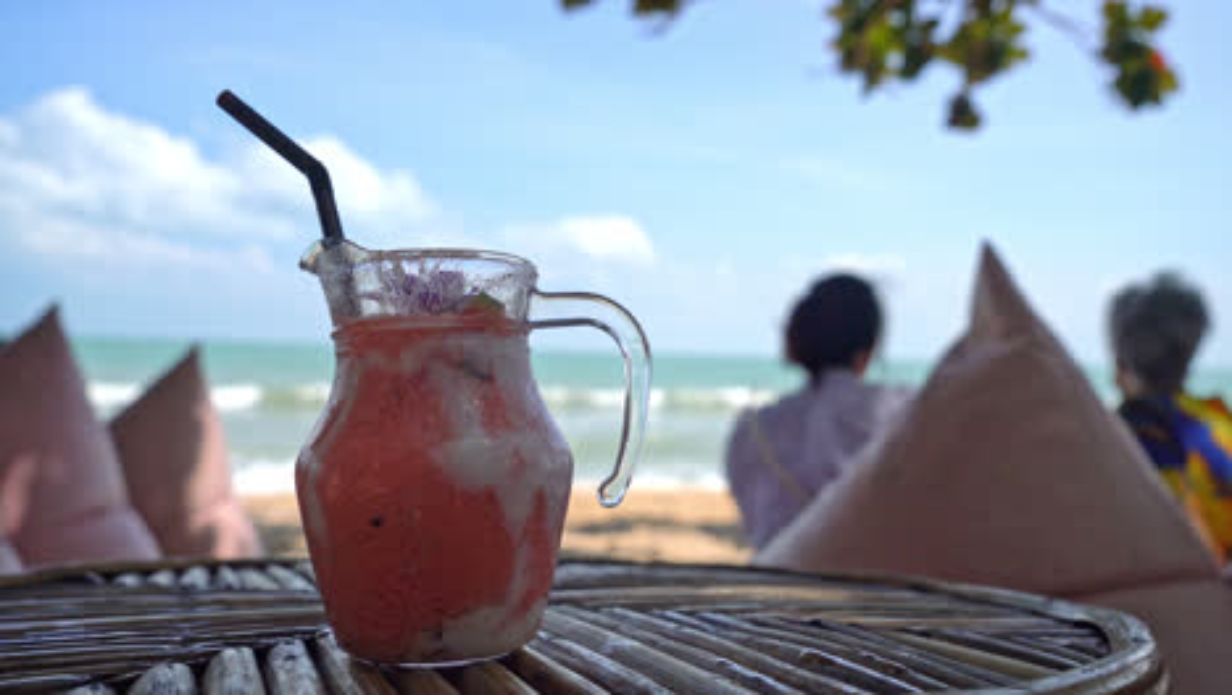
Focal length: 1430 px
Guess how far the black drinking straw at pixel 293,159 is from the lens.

Around 54.2 centimeters

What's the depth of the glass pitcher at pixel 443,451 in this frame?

Around 49.4 centimeters

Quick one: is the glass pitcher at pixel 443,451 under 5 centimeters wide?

Nope

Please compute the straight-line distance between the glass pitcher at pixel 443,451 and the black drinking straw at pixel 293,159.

Around 13.4 centimeters

